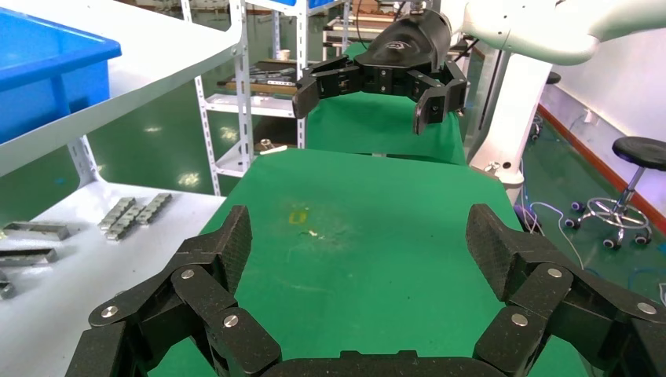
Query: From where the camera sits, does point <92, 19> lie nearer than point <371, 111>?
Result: Yep.
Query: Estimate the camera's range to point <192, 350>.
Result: Approximately 0.42 m.
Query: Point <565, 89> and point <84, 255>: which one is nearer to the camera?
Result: Point <84, 255>.
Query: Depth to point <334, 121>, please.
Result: Approximately 1.42 m.
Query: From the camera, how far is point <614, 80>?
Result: Approximately 2.66 m.
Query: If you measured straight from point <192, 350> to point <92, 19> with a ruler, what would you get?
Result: Approximately 0.63 m.
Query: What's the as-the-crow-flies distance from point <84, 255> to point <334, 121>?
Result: Approximately 0.98 m.
